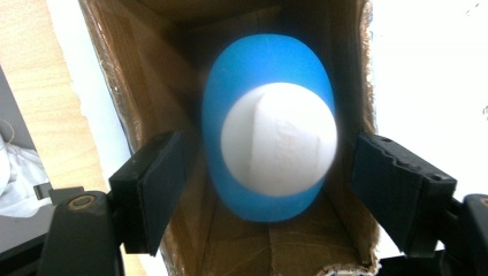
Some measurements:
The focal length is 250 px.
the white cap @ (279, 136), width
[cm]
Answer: Approx. 3 cm
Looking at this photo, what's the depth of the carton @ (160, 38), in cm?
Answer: Approx. 15 cm
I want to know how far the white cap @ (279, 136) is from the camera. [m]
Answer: Approx. 0.07 m
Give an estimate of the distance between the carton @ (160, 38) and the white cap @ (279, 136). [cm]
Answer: Approx. 12 cm
